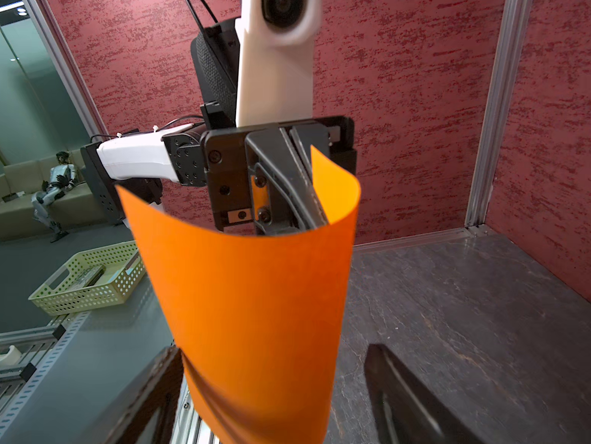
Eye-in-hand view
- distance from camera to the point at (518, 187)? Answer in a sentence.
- Seen from the camera, the point at (518, 187) lies at a depth of 69.7 centimeters.
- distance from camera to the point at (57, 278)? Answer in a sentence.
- Seen from the camera, the point at (57, 278) lies at a depth of 76.8 centimeters.
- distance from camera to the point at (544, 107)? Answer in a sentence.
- Seen from the camera, the point at (544, 107) lies at a depth of 59.1 centimeters.
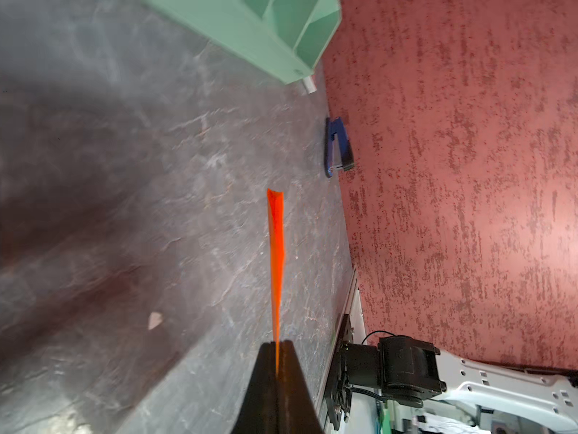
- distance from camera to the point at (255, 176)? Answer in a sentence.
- Seen from the camera, the point at (255, 176) lies at a depth of 25.2 centimeters.
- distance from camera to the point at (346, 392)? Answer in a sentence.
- Seen from the camera, the point at (346, 392) lies at a depth of 42.4 centimeters.
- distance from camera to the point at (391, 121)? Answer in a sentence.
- Seen from the camera, the point at (391, 121) lies at a depth of 62.9 centimeters.
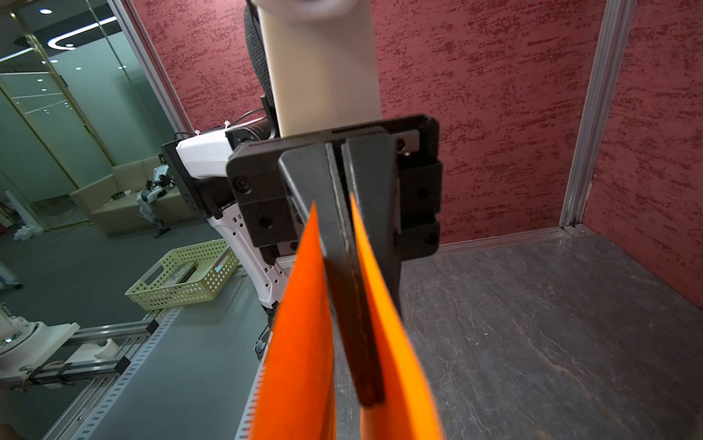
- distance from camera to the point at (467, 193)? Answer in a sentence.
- Seen from the camera, the point at (467, 193) lies at a depth of 71.5 centimeters.
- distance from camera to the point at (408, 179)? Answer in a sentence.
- Seen from the camera, the point at (408, 179) lies at a depth of 12.2 centimeters.
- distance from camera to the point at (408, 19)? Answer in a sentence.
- Seen from the camera, the point at (408, 19) lies at a depth of 53.2 centimeters.
